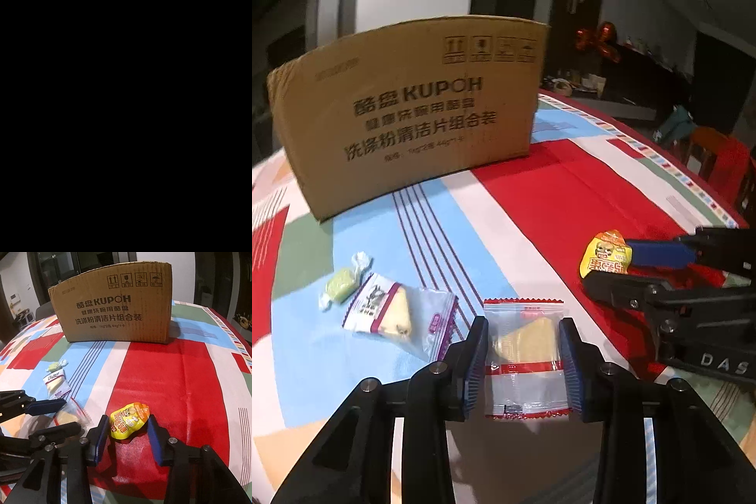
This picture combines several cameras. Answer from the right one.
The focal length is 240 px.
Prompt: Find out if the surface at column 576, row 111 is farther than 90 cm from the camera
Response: No

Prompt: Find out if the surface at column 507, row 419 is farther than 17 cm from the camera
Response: No

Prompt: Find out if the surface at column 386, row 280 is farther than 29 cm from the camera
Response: No

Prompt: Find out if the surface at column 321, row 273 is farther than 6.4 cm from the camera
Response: Yes

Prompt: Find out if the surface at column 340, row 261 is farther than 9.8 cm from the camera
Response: Yes

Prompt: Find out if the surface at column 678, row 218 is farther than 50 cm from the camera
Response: No

